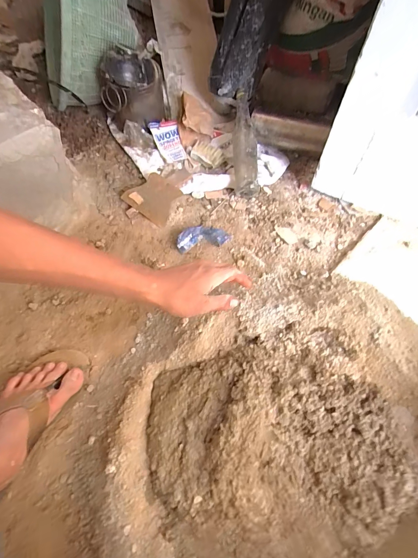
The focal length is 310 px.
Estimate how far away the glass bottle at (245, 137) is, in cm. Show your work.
Edge pixels: (242, 90), (247, 197)
True size ~ 26.2 cm
Apparent size = sqrt((247 - 242)**2 + (197 - 90)**2) = 107 px
Depth = focal length * true size / apparent size = 310 * 26.2 / 107 = 75.9 cm
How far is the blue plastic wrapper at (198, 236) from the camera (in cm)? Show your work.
Edge pixels: (176, 244), (228, 234)
True size ~ 11.9 cm
Apparent size = sqrt((228 - 176)**2 + (244 - 234)**2) = 53 px
Depth = focal length * true size / apparent size = 310 * 11.9 / 53 = 69.6 cm
